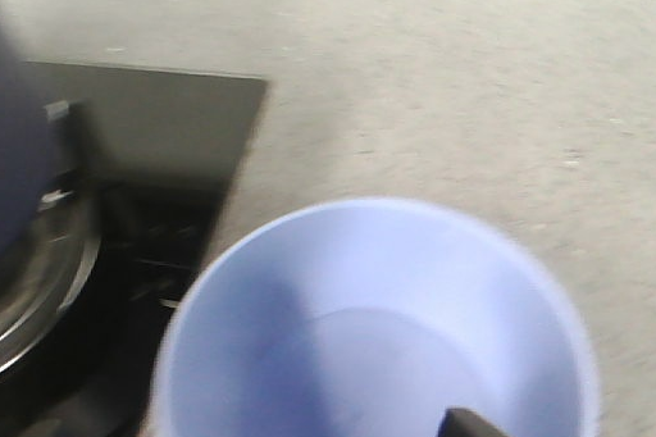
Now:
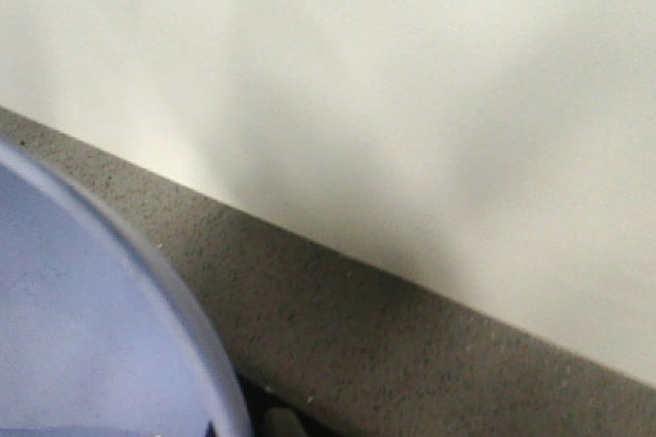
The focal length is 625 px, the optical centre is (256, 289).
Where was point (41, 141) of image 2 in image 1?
out of view
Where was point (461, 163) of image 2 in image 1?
out of view
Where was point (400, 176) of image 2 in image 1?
out of view
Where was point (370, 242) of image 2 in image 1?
out of view
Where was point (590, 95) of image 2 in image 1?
out of view
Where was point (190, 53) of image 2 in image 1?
out of view
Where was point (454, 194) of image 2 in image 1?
out of view
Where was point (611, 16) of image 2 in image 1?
out of view
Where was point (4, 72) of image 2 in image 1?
out of view
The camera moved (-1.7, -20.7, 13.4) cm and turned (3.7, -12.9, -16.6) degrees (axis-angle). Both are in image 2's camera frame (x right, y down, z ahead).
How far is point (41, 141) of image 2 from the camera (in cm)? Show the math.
Same point in image 1: out of view, so can't triangulate
Estimated depth ≈ 52.1 cm
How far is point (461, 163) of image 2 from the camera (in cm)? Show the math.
Same point in image 1: out of view, so can't triangulate
Estimated depth ≈ 30.7 cm
